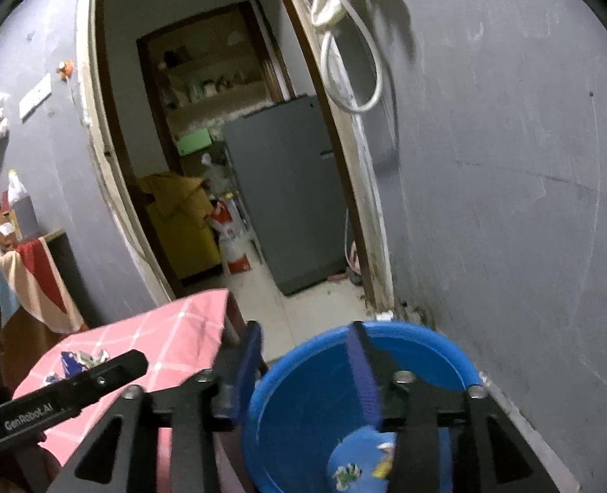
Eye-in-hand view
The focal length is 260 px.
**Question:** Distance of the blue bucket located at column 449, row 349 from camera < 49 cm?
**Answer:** yes

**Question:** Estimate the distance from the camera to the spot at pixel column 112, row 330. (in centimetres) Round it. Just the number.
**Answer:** 36

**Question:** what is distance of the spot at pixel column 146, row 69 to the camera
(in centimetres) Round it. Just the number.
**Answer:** 134

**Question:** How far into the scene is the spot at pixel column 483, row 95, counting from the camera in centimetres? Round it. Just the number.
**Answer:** 32

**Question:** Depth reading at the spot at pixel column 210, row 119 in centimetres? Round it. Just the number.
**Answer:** 167

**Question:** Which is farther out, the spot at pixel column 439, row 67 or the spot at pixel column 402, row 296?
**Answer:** spot at pixel column 402, row 296

